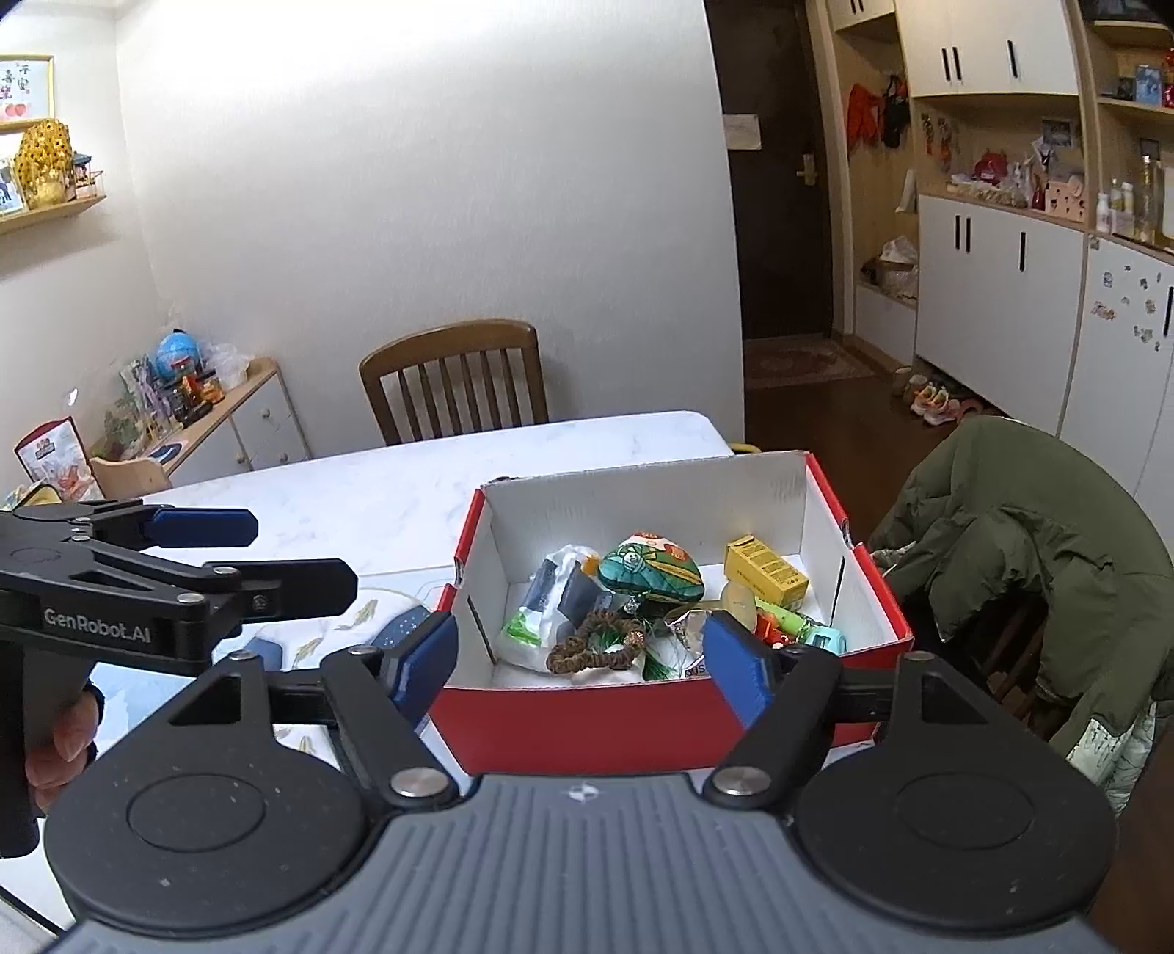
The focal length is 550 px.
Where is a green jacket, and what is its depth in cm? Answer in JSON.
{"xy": [1028, 544], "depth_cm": 50.8}
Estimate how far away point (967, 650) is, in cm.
65.7
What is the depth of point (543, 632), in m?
0.392
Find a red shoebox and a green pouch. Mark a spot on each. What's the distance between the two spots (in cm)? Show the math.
Red shoebox: at (624, 727), depth ≈ 29.0 cm
Green pouch: at (650, 573), depth ≈ 39.7 cm
Difference in the image plane ≈ 7.8 cm
Depth difference = 39.7 − 29.0 = 10.7 cm
Straight-line distance = √(difference in the image plane² + depth difference²) = √(7.8² + 10.7²) = 13.2 cm
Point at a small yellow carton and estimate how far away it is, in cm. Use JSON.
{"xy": [764, 569], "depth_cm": 42.1}
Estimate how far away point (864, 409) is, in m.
2.259
